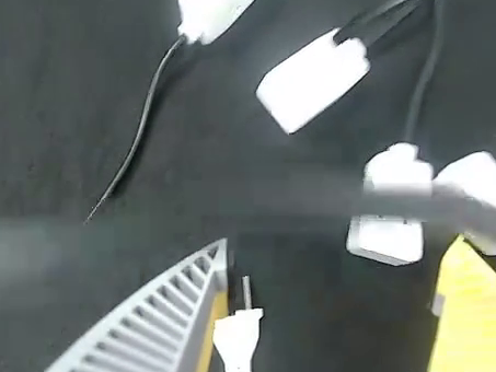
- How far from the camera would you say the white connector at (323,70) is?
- About 0.237 m
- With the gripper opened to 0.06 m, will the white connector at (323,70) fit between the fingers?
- Yes
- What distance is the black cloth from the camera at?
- About 0.247 m
